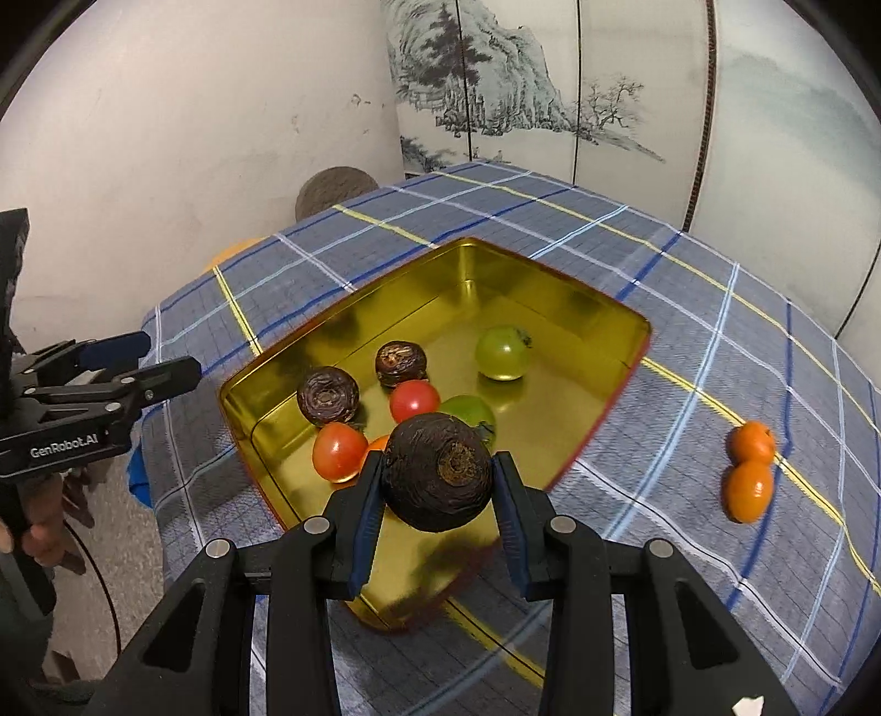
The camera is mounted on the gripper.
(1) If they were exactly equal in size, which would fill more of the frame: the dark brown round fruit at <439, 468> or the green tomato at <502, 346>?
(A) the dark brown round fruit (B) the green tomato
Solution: (A)
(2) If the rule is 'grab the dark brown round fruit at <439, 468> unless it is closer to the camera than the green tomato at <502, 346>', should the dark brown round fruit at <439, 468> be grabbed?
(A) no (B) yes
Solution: (A)
